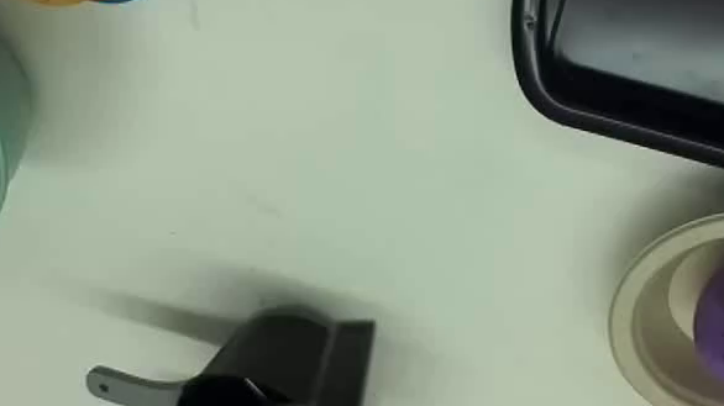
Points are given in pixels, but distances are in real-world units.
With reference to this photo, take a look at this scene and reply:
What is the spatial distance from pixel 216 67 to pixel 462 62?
0.153 meters

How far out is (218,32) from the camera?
552mm

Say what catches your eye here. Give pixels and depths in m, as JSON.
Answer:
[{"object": "bowl", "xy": [649, 336], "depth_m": 0.539}]

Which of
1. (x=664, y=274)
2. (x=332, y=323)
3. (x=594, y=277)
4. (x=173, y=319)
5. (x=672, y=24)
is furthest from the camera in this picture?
(x=173, y=319)

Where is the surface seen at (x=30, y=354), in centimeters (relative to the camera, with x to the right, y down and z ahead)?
(-26.5, 12.3, 75.0)

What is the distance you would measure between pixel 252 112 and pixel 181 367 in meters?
0.238

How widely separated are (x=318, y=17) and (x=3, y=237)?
12.50 inches

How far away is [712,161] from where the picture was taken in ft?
1.557

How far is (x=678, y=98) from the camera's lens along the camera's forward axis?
47.6cm

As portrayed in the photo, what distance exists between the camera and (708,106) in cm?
47.3

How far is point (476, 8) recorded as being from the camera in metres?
0.496

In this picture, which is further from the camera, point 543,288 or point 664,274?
point 543,288

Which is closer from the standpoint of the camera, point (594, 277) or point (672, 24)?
point (672, 24)

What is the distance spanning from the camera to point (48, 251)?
2.247ft

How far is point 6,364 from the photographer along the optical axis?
76.6 centimetres

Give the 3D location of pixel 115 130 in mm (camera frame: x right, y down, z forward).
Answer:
(-159, -47, 610)

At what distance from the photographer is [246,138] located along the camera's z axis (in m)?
0.583

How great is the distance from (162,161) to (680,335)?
0.353 m
